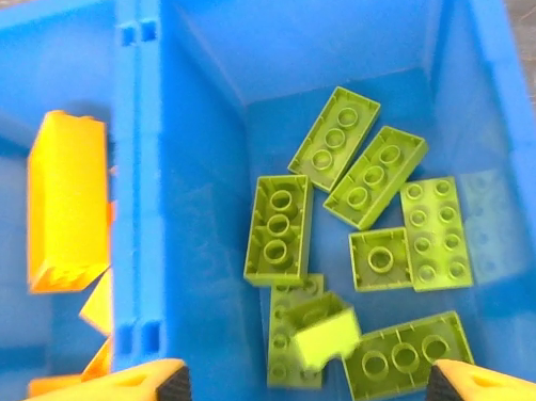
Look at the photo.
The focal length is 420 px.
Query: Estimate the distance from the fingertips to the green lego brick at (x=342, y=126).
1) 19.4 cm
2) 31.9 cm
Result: 1
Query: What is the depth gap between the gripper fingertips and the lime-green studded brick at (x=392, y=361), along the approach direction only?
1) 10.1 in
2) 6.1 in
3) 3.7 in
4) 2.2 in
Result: 3
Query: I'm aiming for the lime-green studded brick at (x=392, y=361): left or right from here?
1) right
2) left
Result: 1
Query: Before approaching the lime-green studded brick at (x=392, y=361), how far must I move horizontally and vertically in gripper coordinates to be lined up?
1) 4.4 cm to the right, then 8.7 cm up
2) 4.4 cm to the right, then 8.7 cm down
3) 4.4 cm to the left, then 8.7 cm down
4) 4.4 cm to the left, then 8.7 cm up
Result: 2
